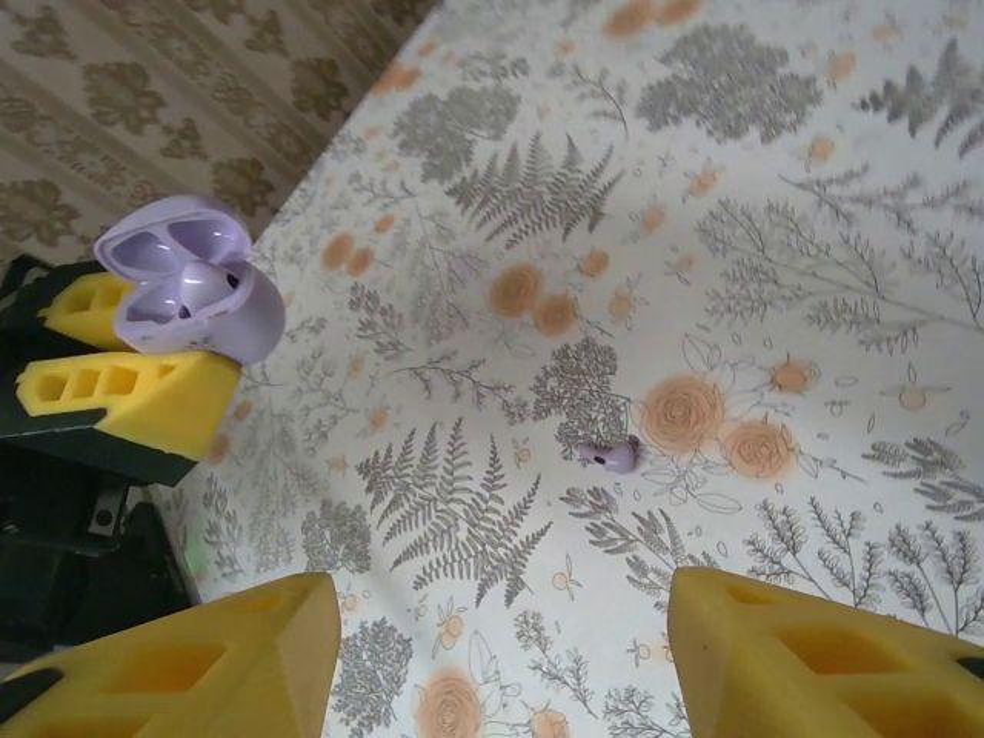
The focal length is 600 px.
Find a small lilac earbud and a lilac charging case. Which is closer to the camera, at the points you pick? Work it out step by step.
Small lilac earbud: at (617, 460), depth ~ 30.0 cm
Lilac charging case: at (182, 246), depth ~ 17.4 cm
Depths: 17.4 < 30.0
Closer: lilac charging case
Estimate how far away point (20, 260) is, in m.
0.225
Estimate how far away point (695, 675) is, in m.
0.083
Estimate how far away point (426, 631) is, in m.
0.331
